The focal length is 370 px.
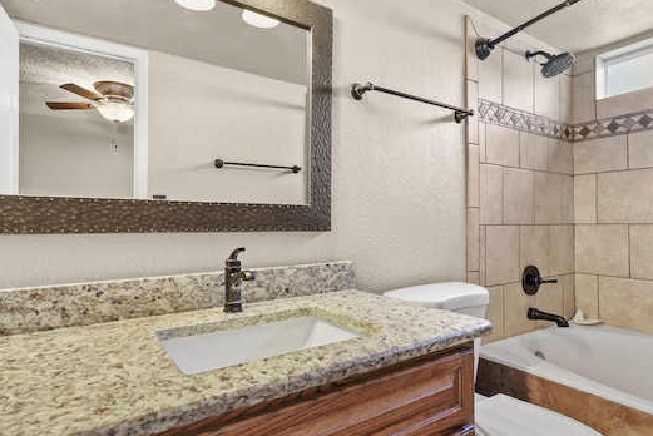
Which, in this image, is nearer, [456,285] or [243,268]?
[243,268]

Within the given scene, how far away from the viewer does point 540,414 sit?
4.20 feet

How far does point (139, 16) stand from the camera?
1.01m

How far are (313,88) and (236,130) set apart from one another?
1.07ft

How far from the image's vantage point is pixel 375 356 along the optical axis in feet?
2.32

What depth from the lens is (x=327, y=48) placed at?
132 cm

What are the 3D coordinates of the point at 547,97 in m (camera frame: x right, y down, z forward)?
(1.34, -0.73, 2.29)

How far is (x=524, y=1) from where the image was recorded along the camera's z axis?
183cm

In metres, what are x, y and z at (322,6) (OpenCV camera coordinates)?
(-0.01, -0.74, 1.31)

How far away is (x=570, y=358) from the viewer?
2.07m

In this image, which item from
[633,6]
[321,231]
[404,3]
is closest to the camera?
[321,231]

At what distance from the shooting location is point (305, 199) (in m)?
1.28

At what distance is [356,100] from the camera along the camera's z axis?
141 cm

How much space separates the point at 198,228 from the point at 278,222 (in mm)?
260

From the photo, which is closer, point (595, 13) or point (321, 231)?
point (321, 231)

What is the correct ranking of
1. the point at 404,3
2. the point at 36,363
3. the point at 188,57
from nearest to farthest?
the point at 36,363 < the point at 188,57 < the point at 404,3

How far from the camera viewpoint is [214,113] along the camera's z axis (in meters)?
1.13

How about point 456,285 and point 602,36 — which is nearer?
point 456,285

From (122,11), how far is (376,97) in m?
0.89

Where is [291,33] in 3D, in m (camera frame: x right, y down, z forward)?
(-0.12, -0.63, 1.27)

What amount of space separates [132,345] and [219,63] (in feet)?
2.77

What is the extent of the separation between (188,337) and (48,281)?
1.21 feet

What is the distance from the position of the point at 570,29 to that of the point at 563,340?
5.66 feet
